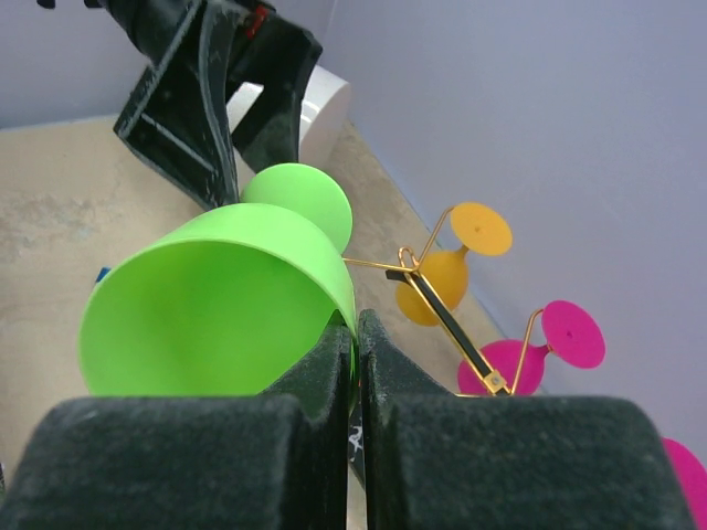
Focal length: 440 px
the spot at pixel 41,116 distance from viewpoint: 75.2 cm
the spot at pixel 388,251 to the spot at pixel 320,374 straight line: 70.9 cm
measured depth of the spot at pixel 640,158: 52.1 cm
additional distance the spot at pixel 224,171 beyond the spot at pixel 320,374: 15.7 cm
